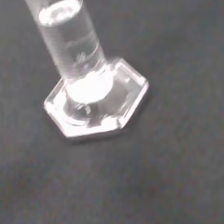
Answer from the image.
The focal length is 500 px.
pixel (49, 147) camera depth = 28 centimeters
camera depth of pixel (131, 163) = 26 centimeters
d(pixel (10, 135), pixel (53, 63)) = 6 centimeters
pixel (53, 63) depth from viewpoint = 33 centimeters
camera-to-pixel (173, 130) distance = 27 centimeters
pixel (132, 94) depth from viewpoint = 29 centimeters
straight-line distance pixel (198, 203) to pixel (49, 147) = 9 centimeters
